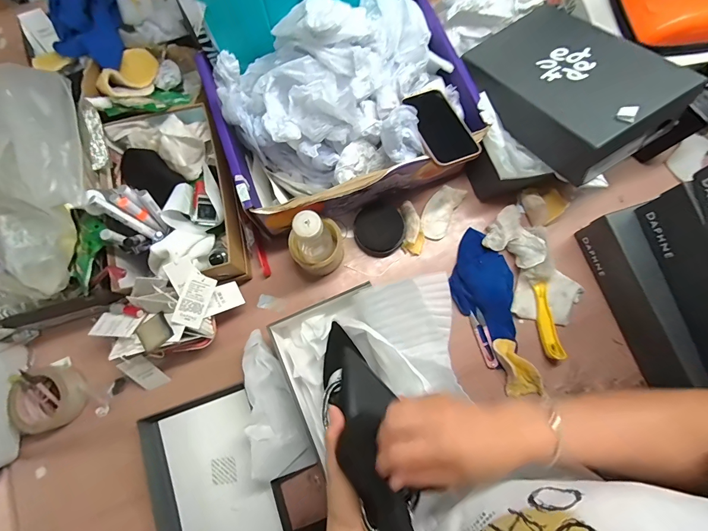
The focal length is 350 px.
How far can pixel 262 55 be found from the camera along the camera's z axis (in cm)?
58.7

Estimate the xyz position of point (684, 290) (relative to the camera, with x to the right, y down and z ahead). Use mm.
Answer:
(473, 36, 499)

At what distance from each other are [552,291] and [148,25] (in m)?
0.869

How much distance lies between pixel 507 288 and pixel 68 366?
788 millimetres

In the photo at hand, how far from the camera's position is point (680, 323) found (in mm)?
508

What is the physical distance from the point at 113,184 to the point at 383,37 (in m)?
0.514

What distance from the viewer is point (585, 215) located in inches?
26.65

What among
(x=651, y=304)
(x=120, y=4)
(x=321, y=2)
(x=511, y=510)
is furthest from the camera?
(x=120, y=4)

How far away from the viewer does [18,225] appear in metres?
0.498

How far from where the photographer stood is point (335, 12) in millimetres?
474

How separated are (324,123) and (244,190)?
160 millimetres

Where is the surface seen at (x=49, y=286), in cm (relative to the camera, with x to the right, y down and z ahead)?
(-46.4, 3.2, 53.1)

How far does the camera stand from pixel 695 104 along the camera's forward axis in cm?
56.6

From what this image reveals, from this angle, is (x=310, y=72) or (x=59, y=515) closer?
(x=310, y=72)

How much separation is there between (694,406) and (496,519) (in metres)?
0.191

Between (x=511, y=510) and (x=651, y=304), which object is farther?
(x=651, y=304)

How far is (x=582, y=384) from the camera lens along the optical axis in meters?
0.586

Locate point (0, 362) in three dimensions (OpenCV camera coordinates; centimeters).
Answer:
(-57.2, 15.6, 56.4)

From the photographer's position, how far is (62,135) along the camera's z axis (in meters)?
0.505

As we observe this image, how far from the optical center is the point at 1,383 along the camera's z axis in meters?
0.560

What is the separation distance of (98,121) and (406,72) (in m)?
0.510

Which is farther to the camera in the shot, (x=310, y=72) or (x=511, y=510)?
(x=310, y=72)

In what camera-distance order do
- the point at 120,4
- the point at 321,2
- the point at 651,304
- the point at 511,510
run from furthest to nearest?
1. the point at 120,4
2. the point at 651,304
3. the point at 321,2
4. the point at 511,510
